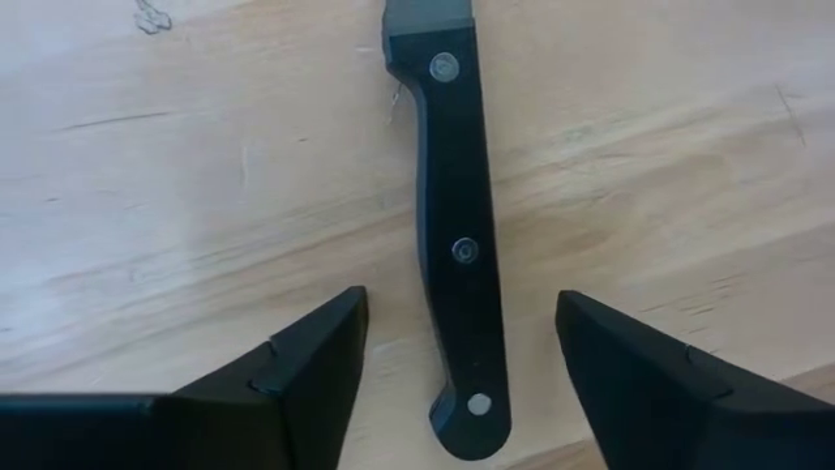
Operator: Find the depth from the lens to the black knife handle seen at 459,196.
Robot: 9.0 cm
